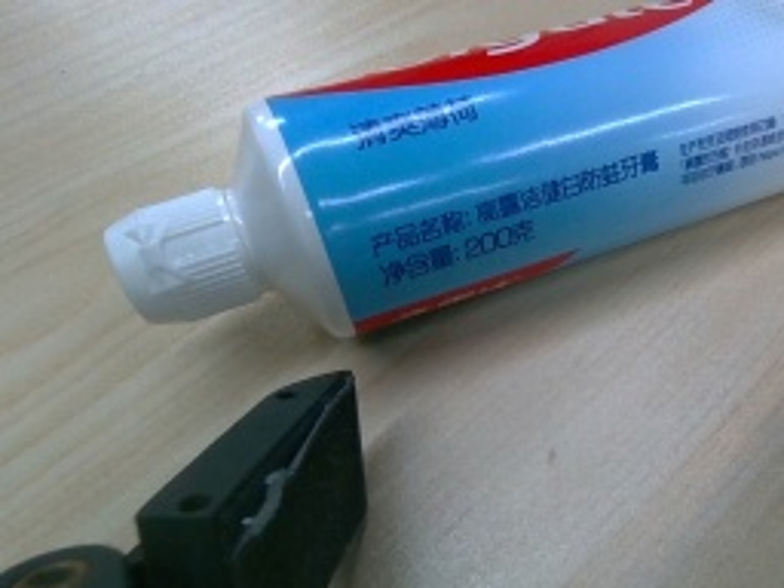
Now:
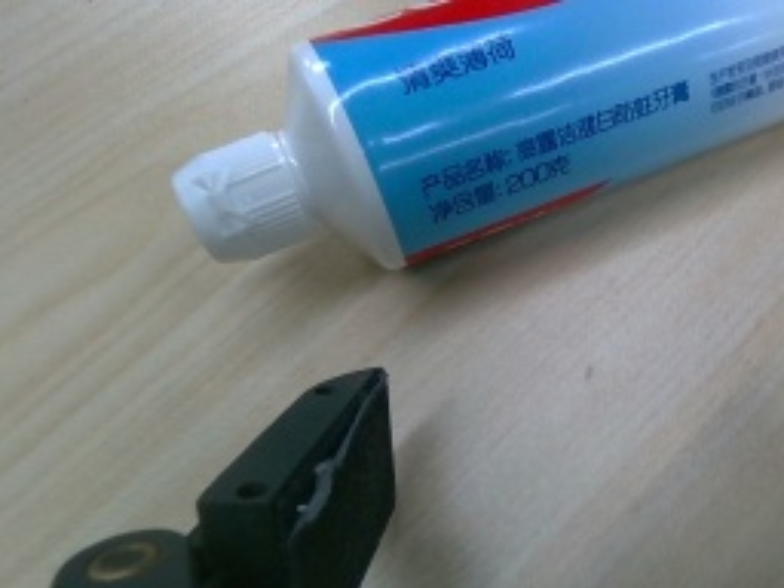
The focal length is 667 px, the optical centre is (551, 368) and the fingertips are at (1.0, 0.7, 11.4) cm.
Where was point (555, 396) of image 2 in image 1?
[517, 478]
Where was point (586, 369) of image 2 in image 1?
[549, 453]
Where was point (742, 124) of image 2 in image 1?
[715, 200]
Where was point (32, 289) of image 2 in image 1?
out of view
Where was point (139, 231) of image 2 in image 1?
[76, 295]
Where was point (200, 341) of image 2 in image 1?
[127, 412]
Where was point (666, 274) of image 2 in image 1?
[636, 352]
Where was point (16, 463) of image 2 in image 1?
out of view
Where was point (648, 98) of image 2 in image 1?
[616, 166]
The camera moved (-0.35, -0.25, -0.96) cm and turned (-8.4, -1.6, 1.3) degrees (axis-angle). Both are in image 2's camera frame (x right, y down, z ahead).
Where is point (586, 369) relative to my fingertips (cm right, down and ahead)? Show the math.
In image 1: (549, 453)
Lens distortion: small
With the camera's turn undone = (549, 453) rotated by (8.4, 1.6, -1.3) degrees = (568, 355)
Disparity in x = 568 - 586 = -18 px
Pixels from centre = 568 - 551 = 17 px
Depth = (focal length * move right - pixels from centre * move ahead) / disparity = (667 * (-0.35) - 17 * (-0.96)) / (-18) = (-233.45 - (-16.32)) / (-18) = -217.13 / (-18) = 12.1 cm
Right of the camera = (x - centre x) * depth / focal length = (586 - 551) * 12.1 / 667 = 0.6 cm
Down from the camera = (y - centre y) * depth / focal length = (369 - 368) * 12.1 / 667 = 0.0 cm
Offset = (right, down, depth) - fingertips = (0.6, 0.0, 12.1) - (1.0, 0.7, 11.4) = (-0.4, -0.7, 0.7) cm
Between the fingers? maybe
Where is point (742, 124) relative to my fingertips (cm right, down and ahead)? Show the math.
In image 1: (715, 200)
Lens distortion: small
With the camera's turn undone = (715, 200) rotated by (8.4, 1.6, -1.3) degrees = (739, 85)
Disparity in y = 85 - 124 = -39 px
Pixels from centre = 85 - 368 = -283 px
Depth = (focal length * move down - pixels from centre * move ahead) / disparity = (667 * (-0.25) - (-283) * (-0.96)) / (-39) = (-166.75 - 271.68) / (-39) = -438.43 / (-39) = 11.2 cm
Right of the camera = (x - centre x) * depth / focal length = (742 - 551) * 11.2 / 667 = 3.2 cm
Down from the camera = (y - centre y) * depth / focal length = (124 - 368) * 11.2 / 667 = -4.1 cm
Offset = (right, down, depth) - fingertips = (3.2, -4.1, 11.2) - (1.0, 0.7, 11.4) = (2.2, -4.8, -0.2) cm
Between the fingers? no
